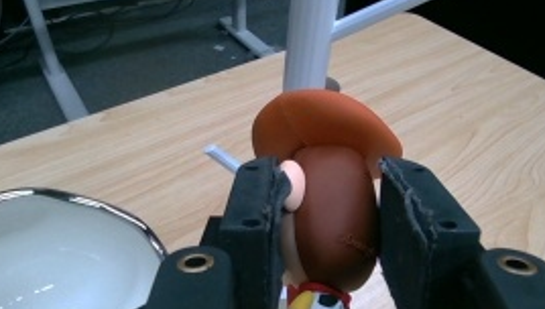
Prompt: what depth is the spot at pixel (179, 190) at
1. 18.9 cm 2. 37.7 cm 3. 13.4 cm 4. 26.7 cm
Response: 2

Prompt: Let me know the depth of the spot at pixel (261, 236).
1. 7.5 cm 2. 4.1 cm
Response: 1

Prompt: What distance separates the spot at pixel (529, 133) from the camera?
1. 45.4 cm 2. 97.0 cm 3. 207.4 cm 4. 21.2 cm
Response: 1

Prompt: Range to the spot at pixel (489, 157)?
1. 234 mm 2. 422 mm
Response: 2

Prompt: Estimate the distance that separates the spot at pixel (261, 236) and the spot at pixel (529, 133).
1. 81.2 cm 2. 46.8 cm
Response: 2

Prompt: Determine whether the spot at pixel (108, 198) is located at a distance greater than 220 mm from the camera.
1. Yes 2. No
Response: 1

